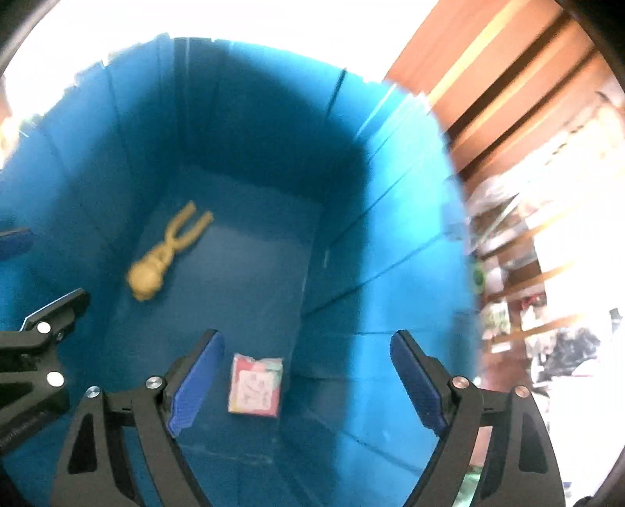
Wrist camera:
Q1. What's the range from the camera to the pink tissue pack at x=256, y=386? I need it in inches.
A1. Somewhere near 11.5 in.

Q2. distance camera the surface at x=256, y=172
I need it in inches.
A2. The camera is 16.8 in from the surface at x=256, y=172.

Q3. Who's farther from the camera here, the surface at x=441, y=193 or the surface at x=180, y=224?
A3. The surface at x=180, y=224 is further away.

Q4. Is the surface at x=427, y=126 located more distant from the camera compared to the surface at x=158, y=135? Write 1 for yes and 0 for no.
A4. 0

